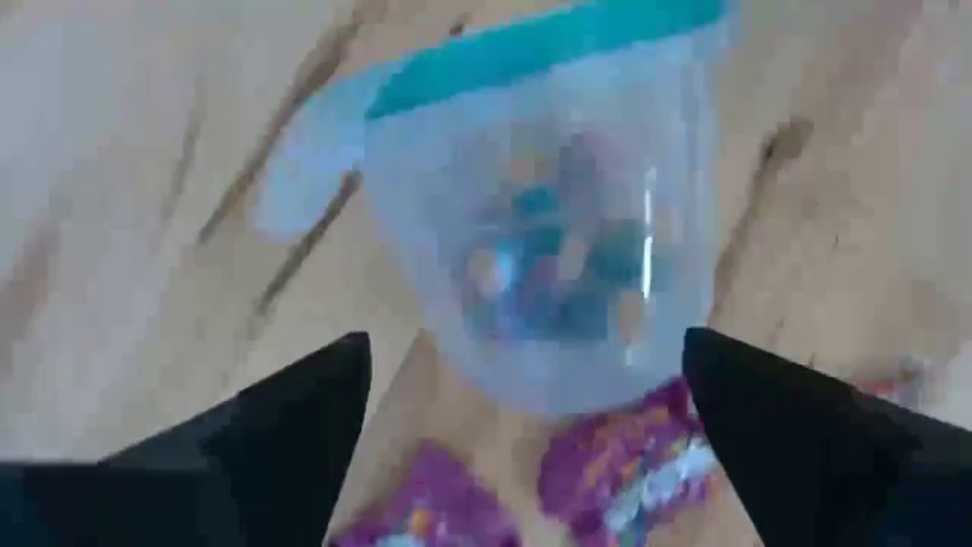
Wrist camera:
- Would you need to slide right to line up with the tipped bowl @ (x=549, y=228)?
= yep
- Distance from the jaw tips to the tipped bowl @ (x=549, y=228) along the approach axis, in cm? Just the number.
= 7.6
